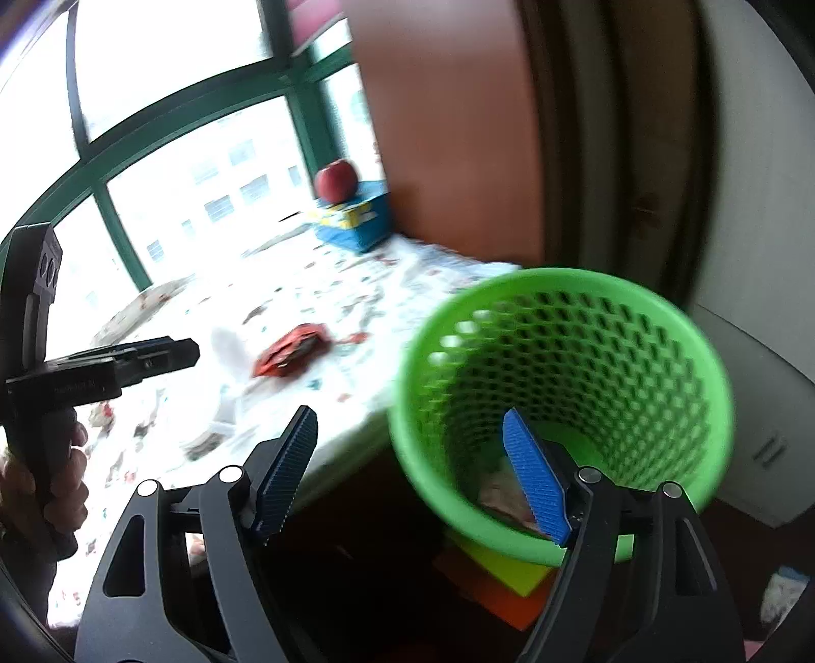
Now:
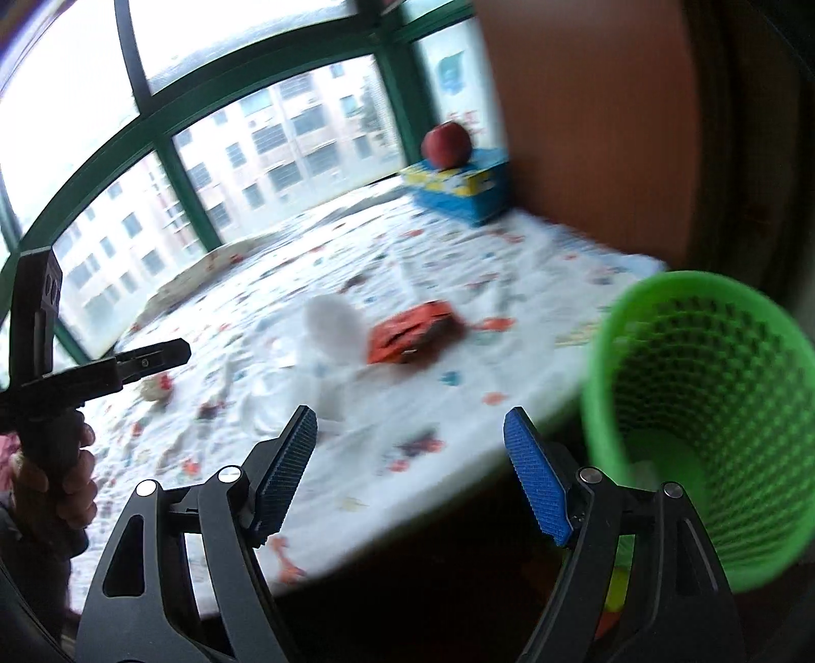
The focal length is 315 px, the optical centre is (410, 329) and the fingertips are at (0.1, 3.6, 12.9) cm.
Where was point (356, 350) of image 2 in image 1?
[245, 369]
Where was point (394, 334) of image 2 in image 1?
[272, 353]
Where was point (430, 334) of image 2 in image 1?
[300, 351]
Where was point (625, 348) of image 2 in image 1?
[470, 346]
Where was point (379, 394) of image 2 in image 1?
[262, 403]
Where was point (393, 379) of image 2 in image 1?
[274, 390]
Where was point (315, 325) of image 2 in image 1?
[216, 351]
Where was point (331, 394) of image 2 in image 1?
[229, 407]
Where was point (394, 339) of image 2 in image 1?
[271, 357]
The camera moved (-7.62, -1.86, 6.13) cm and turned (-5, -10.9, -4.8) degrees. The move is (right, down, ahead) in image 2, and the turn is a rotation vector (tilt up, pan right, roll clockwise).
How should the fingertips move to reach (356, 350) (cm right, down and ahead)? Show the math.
Same point in image 1: (245, 369)
Lens distortion: too large to triangulate
Depth ≈ 31.5 cm
Right of the camera = (x - centre x) * depth / focal length = (356 - 410) * 31.5 / 315 = -5.4 cm
Down from the camera = (y - centre y) * depth / focal length = (350 - 329) * 31.5 / 315 = 2.1 cm
Offset = (right, down, depth) - fingertips = (-5.4, 2.1, 31.5) - (0.1, 3.6, 12.9) = (-5.5, -1.5, 18.6) cm
Between the fingers? no
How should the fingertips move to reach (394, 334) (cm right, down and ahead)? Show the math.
Same point in image 1: (272, 353)
Lens distortion: too large to triangulate
Depth ≈ 29.9 cm
Right of the camera = (x - centre x) * depth / focal length = (394 - 410) * 29.9 / 315 = -1.5 cm
Down from the camera = (y - centre y) * depth / focal length = (334 - 329) * 29.9 / 315 = 0.5 cm
Offset = (right, down, depth) - fingertips = (-1.5, 0.5, 29.9) - (0.1, 3.6, 12.9) = (-1.6, -3.1, 17.0) cm
Between the fingers? no
